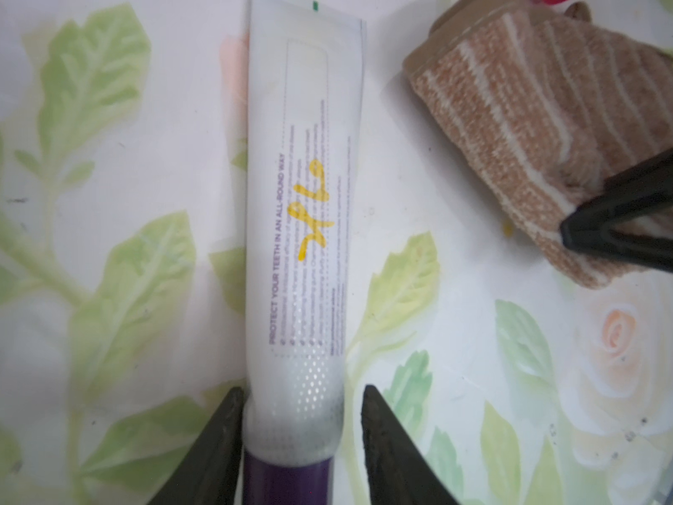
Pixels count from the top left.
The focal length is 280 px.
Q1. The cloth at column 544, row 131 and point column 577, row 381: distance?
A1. 12.4 cm.

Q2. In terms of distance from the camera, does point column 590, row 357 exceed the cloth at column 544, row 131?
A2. Yes.

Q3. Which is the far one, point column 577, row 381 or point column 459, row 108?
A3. Point column 577, row 381.

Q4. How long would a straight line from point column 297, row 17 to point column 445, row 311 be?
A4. 12.7 cm.

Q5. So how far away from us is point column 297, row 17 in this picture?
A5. 10.4 cm.

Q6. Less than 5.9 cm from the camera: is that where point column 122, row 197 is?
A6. No.

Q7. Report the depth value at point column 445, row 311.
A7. 13.1 cm.

